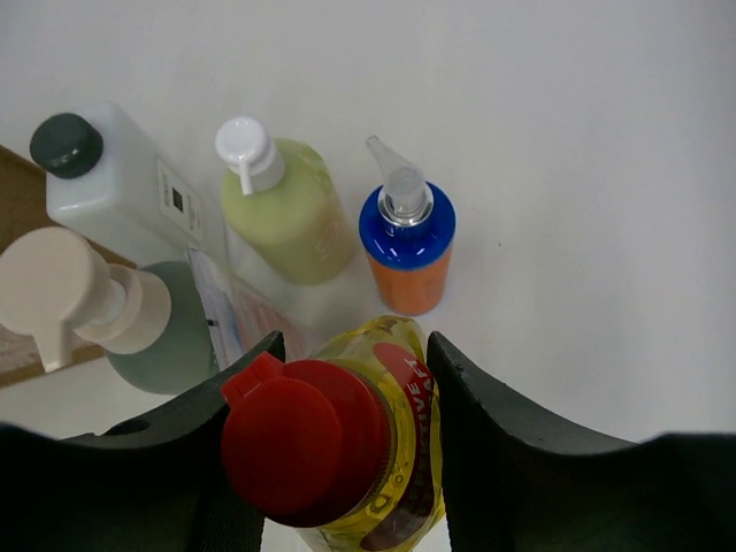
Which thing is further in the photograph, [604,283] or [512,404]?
[604,283]

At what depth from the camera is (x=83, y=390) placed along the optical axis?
15.34 inches

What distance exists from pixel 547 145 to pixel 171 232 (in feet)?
1.072

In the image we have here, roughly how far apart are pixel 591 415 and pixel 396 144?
28.5 centimetres

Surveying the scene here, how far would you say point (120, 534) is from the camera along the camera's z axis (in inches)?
1.96

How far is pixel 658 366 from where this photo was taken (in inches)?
13.48

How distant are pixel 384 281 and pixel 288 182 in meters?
0.087

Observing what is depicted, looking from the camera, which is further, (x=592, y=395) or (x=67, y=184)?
(x=592, y=395)

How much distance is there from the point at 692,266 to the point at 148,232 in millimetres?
412

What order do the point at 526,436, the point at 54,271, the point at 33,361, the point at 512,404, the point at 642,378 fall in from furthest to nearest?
the point at 33,361, the point at 642,378, the point at 54,271, the point at 512,404, the point at 526,436

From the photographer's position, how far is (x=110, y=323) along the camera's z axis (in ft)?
0.721

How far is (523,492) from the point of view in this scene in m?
0.057

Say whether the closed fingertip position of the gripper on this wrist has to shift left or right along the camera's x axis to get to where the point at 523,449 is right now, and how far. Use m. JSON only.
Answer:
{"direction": "right", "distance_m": 0.025}

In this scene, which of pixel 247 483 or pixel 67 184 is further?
pixel 67 184

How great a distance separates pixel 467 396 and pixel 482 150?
360 mm

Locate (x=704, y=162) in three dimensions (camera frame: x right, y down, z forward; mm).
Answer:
(291, -101, 385)

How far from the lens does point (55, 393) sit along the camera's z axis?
39.2 centimetres

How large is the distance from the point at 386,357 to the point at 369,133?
1.181 feet

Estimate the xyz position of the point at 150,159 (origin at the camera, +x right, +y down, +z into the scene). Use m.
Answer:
(-0.145, -0.080, 0.297)

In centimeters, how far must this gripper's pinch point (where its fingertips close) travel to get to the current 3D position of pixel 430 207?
10.5

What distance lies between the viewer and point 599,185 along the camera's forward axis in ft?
1.280

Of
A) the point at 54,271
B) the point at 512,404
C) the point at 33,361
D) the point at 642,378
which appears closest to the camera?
the point at 512,404

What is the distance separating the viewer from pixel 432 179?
1.345 feet

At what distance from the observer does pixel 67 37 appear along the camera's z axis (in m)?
0.517

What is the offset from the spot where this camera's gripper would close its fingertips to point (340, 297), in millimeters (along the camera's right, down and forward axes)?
(-19, -5, 239)

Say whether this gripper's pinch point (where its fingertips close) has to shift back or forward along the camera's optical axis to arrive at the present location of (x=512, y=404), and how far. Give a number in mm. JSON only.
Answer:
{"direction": "back", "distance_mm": 59}

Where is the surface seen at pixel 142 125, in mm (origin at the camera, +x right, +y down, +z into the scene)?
(-236, -161, 466)
